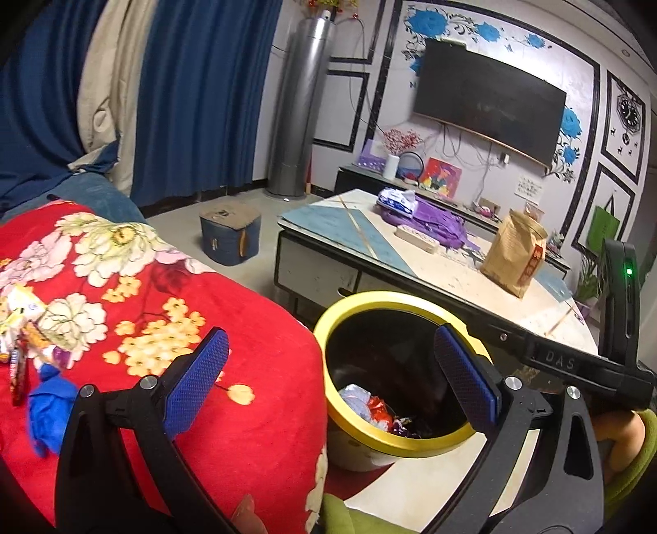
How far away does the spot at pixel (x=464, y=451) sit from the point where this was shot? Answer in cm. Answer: 55.6 cm.
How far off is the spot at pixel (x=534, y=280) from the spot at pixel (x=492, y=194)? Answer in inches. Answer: 45.8 in.
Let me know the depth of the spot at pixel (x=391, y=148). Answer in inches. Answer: 71.7 in.
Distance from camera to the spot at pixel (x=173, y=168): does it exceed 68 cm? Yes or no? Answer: Yes.
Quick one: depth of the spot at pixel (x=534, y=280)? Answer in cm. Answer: 81.8 cm.
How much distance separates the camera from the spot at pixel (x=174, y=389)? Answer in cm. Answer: 6.3 cm.
